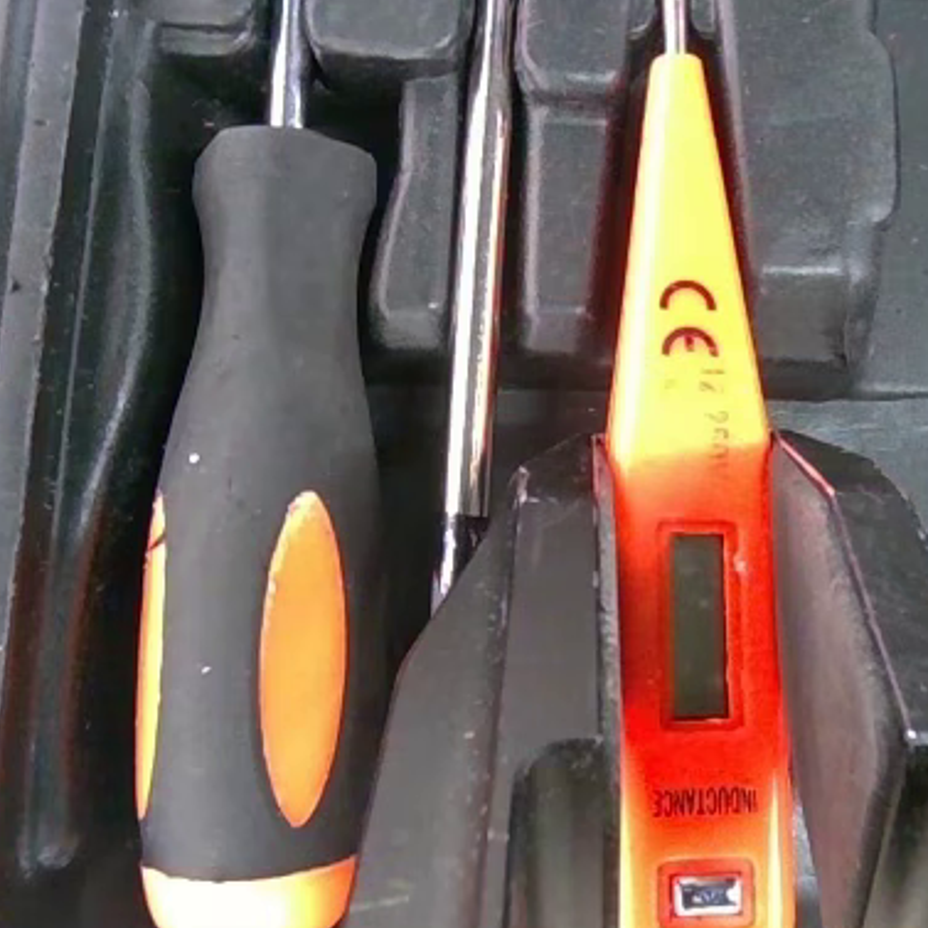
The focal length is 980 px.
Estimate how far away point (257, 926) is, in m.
0.088
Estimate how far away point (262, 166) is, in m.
0.099
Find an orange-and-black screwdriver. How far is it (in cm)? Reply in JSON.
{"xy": [262, 564], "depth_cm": 9.1}
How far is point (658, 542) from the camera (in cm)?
9.0
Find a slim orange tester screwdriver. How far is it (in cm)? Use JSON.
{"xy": [690, 464], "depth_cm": 9.2}
